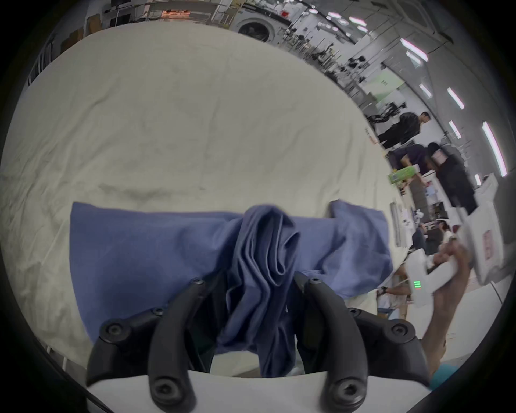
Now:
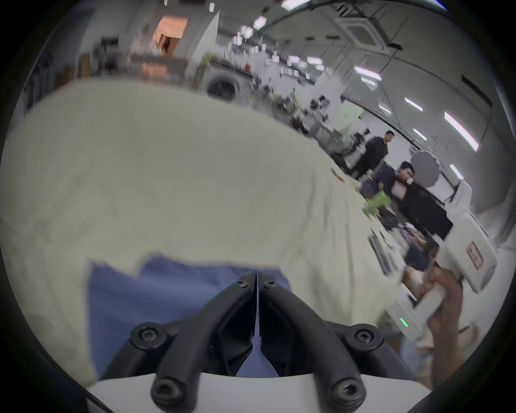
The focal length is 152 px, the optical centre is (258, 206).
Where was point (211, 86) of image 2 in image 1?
[242, 28]
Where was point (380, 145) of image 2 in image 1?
[414, 122]
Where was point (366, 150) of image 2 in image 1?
[399, 122]
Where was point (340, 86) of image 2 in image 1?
[383, 53]
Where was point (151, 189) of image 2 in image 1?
[182, 110]
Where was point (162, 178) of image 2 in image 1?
[196, 100]
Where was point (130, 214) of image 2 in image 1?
[153, 138]
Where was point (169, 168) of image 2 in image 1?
[205, 91]
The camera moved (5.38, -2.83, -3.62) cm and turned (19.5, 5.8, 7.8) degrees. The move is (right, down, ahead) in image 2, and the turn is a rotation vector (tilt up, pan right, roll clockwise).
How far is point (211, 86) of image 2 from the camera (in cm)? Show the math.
Match in image 1: (242, 28)
Lens distortion: too large to triangulate
Depth by eye ≈ 146.6 cm
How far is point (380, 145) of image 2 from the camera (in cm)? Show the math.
Match in image 1: (414, 122)
Lens distortion: too large to triangulate
Depth by eye ≈ 217.6 cm
